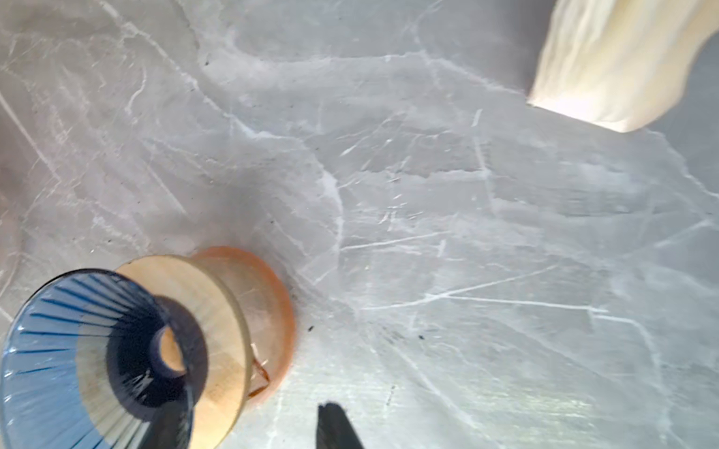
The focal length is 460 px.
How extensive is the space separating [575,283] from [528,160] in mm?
74

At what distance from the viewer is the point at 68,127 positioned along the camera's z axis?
0.345 meters

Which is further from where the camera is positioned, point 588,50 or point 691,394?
point 691,394

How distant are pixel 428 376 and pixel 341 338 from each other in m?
0.057

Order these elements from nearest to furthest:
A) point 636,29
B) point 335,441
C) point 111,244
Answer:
point 335,441 < point 636,29 < point 111,244

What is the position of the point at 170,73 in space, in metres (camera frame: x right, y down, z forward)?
(-0.154, -0.114, 0.340)

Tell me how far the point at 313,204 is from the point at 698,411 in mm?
237

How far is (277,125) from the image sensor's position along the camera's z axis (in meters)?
0.332

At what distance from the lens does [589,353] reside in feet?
1.031

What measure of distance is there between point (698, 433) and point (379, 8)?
29.8 cm

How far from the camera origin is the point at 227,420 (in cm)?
22.6

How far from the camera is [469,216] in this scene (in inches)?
12.64

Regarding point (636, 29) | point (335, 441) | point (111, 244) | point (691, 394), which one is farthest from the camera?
point (111, 244)

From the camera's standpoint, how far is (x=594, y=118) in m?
0.310

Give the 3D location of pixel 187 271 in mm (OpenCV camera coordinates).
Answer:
(-90, 23, 230)

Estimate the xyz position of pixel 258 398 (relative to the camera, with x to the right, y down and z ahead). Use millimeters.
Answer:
(-72, 111, 322)

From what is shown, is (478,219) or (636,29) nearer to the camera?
(636,29)

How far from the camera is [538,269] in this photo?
0.317m

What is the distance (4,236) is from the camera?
1.136 feet

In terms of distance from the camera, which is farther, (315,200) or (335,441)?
(315,200)

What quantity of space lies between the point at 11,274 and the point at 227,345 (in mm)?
258

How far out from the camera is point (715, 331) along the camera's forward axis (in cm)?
31.0

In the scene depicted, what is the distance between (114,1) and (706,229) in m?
0.440
